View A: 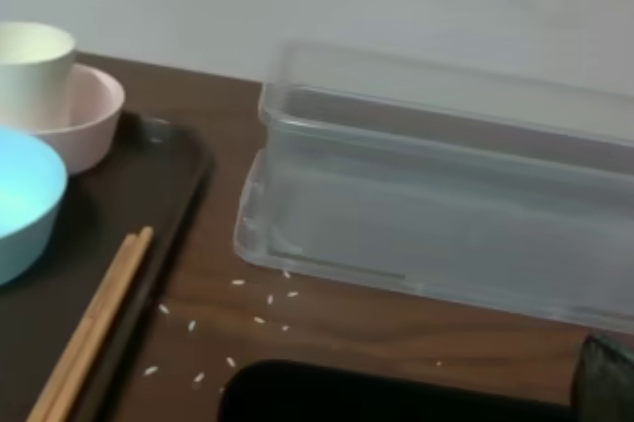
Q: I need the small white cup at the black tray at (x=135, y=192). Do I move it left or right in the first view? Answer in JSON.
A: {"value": "right"}
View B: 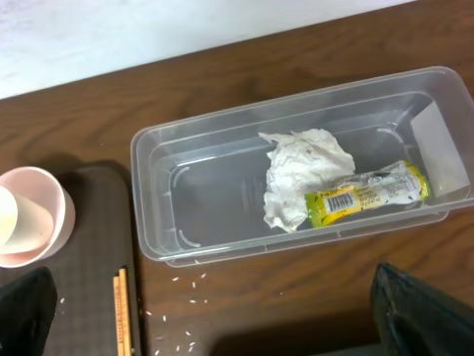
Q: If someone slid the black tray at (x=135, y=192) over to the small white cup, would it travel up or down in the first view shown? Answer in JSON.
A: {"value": "up"}
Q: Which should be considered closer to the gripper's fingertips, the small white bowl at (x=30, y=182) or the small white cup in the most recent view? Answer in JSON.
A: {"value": "small white cup"}
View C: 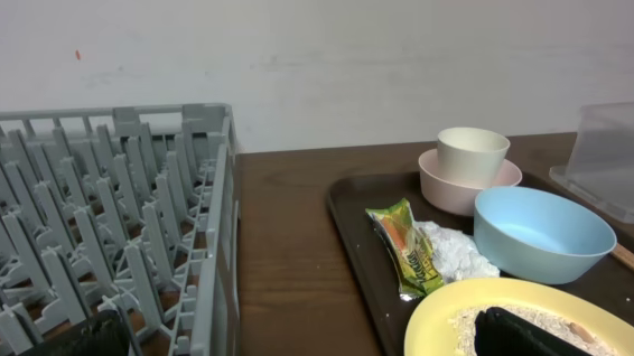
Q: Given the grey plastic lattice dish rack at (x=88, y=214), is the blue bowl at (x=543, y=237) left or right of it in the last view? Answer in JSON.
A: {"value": "right"}
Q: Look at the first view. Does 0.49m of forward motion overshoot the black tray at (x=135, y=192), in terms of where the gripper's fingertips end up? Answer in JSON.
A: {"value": true}
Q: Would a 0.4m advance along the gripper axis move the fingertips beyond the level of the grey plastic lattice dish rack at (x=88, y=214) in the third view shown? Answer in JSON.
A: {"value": true}
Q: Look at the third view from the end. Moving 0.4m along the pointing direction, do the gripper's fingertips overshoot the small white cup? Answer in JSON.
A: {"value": true}
